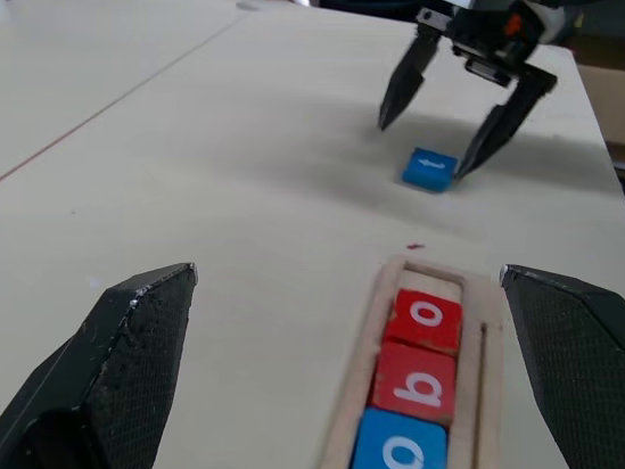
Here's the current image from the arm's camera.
distance from camera to point (44, 163) (mm):
286
distance from camera to point (487, 368) (mm):
195
distance from camera to point (584, 129) (mm):
398
distance from camera to point (367, 452) (mm):
158
distance from camera to point (342, 330) (mm):
207
distance from camera to point (109, 375) (mm):
62
depth of point (468, 183) (mm):
311
point-to-point distance point (468, 183)–point (342, 330) (mm):
162
